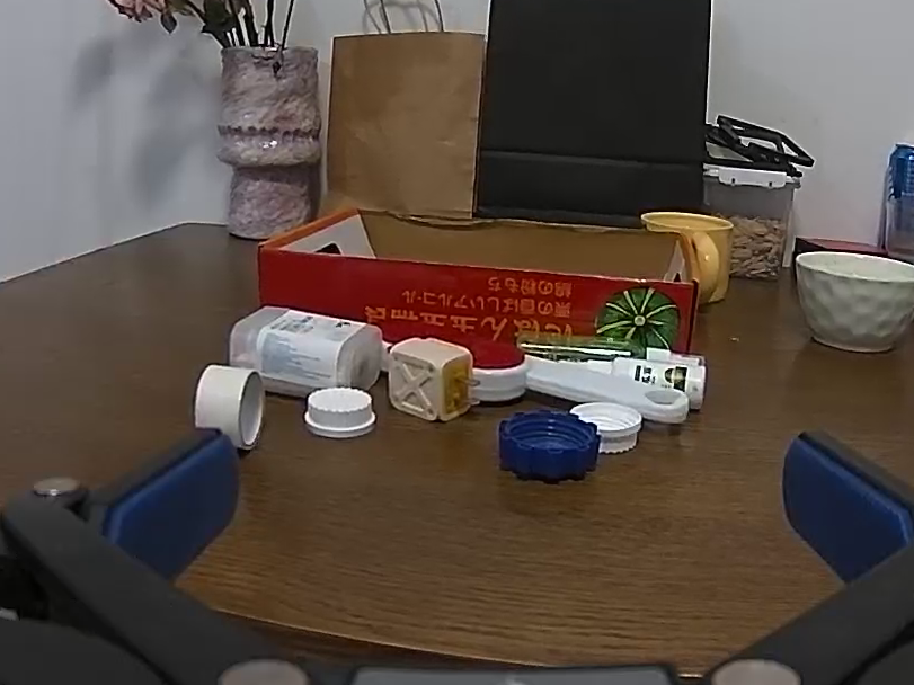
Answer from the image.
### Suppose the robot's fingers can barely span the bowl @ (859,303). Would they span the blue cap @ (540,446)?
Yes

### When resizing the outline of the blue cap @ (540,446) to match the bowl @ (859,303), would a scale factor above 1 be an error?
No

### To increase the gap between the white bottle @ (301,354) and the blue cap @ (540,446) by moving only the white bottle @ (301,354), do I sweep it right or left in the image?
Left

### Which way would a fan aimed from the blue cap @ (540,446) at the white bottle @ (301,354) push the air, right or left as seen by the camera?
Left

